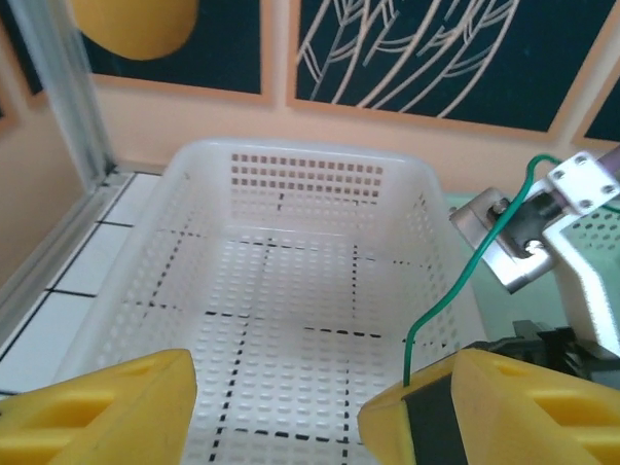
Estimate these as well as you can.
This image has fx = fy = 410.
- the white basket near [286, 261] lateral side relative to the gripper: left
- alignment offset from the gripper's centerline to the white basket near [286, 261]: 3.8 cm to the left, 16.6 cm down
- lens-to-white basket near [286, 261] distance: 44.6 cm
